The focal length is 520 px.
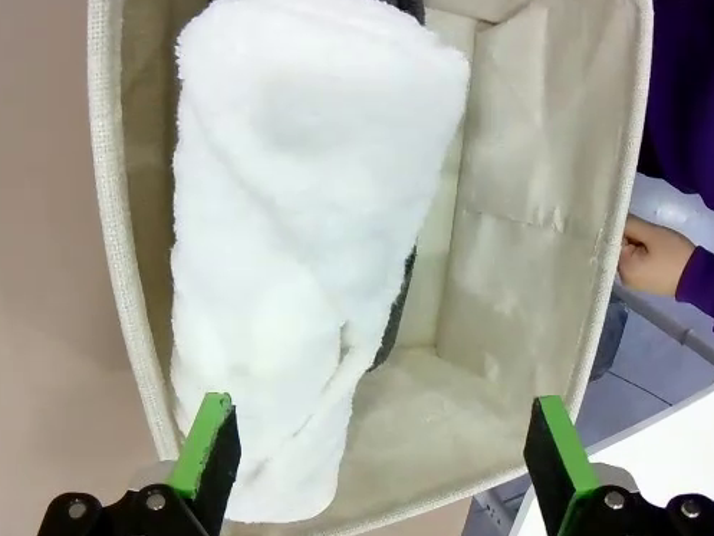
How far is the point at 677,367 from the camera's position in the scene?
1916 mm

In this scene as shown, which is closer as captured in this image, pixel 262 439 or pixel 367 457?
pixel 262 439

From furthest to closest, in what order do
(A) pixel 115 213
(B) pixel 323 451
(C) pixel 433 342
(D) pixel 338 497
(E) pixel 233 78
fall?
1. (C) pixel 433 342
2. (D) pixel 338 497
3. (B) pixel 323 451
4. (A) pixel 115 213
5. (E) pixel 233 78

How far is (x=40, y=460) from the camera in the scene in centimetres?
29.4

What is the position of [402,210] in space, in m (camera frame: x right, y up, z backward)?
(0.013, 0.017, -0.153)

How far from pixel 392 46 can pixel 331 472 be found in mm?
171

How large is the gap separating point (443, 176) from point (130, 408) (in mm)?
253

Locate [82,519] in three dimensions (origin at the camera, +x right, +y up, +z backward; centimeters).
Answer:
(-5.3, -4.7, -8.2)

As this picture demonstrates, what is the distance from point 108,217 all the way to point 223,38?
0.206ft

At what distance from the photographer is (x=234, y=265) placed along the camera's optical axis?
0.493ft

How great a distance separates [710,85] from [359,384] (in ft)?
1.154

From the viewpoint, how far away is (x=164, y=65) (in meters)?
0.233

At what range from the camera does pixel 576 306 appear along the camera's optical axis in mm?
262

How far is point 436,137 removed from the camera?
0.144 metres

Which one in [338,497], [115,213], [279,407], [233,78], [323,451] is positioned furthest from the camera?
[338,497]

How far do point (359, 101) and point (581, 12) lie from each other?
0.167 m

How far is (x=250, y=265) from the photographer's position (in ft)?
0.493

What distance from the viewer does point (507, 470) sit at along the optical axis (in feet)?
0.932

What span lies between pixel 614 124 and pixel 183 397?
8.75 inches

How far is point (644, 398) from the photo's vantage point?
6.378 ft

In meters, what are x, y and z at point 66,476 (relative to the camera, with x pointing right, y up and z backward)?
(-0.206, -0.143, -0.307)

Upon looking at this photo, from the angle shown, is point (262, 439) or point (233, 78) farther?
point (262, 439)

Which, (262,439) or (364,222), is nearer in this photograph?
(364,222)
